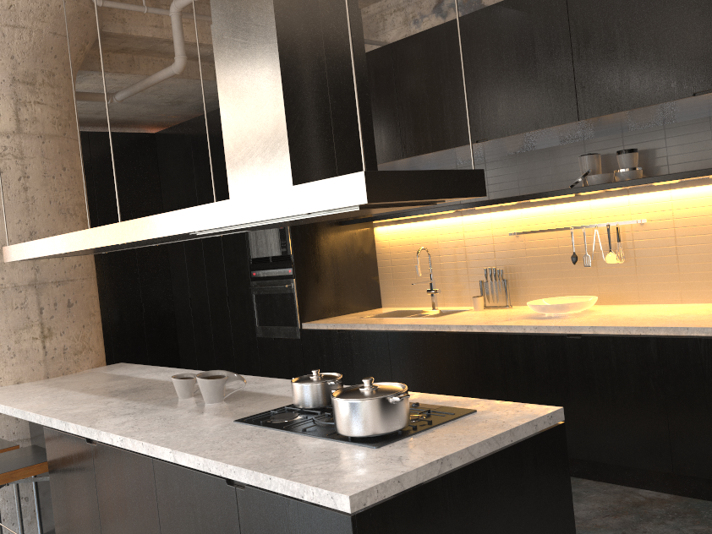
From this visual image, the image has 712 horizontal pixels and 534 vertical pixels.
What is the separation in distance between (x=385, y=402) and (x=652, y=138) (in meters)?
3.55

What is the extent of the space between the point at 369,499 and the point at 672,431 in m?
2.78

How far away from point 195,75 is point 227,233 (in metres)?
3.47

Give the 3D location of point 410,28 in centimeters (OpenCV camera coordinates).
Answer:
(49, -213, 663)

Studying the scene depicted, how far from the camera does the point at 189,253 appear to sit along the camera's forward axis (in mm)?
7842

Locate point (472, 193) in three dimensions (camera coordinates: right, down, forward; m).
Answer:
(0.37, -0.24, 2.40)

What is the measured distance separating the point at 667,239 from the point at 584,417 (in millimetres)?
1435

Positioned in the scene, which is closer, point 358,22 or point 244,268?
point 358,22

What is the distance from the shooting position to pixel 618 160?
16.7 feet

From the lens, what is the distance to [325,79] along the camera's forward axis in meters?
2.56

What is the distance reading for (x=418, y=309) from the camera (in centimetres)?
667

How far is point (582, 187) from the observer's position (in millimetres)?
5075

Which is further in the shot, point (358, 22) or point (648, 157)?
point (648, 157)

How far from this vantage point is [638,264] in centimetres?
525

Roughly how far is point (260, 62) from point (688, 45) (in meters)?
2.50

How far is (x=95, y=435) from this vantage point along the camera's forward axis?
3.11m

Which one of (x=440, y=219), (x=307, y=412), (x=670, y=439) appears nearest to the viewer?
(x=307, y=412)

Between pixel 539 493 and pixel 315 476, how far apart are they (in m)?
0.81

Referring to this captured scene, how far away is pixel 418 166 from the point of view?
6193 millimetres

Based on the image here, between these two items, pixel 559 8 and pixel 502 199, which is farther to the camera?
pixel 502 199

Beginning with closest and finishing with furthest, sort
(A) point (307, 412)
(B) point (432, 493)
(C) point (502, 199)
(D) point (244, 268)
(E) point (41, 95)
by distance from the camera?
1. (B) point (432, 493)
2. (A) point (307, 412)
3. (E) point (41, 95)
4. (C) point (502, 199)
5. (D) point (244, 268)

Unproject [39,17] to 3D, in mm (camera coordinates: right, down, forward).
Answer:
(-1978, -1562, 4712)

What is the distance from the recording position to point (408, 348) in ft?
18.4
